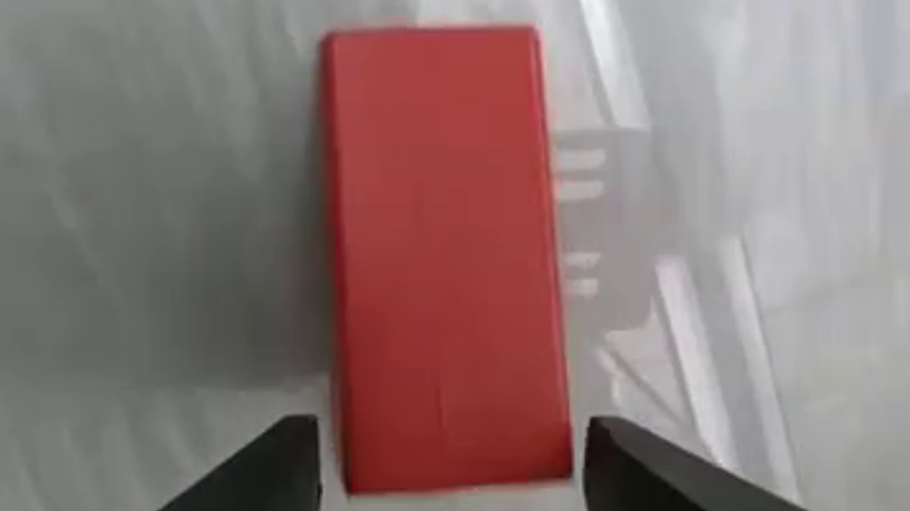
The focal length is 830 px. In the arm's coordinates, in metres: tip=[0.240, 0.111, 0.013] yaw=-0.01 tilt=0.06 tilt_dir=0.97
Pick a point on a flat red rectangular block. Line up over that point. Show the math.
Flat red rectangular block: pixel (441, 252)
Going straight down, the gripper lands at: (441, 456)
Offset right in the picture ~ -0.001 m
Offset up in the picture ~ 0.028 m
Picture right, in the arm's axes = (cos(yaw), sin(yaw)) = (cos(-0.01), sin(-0.01)) = (1.000, -0.010)
Picture up, in the arm's axes = (-sin(yaw), cos(yaw)) = (0.010, 1.000)
Move = offset right * picture right + offset up * picture up = -0.001 * (1.000, -0.010) + 0.028 * (0.010, 1.000) = (-0.001, 0.028) m
Target = tip + move = (0.240, 0.111) + (-0.001, 0.028) = (0.239, 0.139) m
Length of the move = sqrt((-0.001)**2 + 0.028**2) = 0.028 m
Lined up to begin with (within 0.02 m)? 0.028 >= 0.02, so no
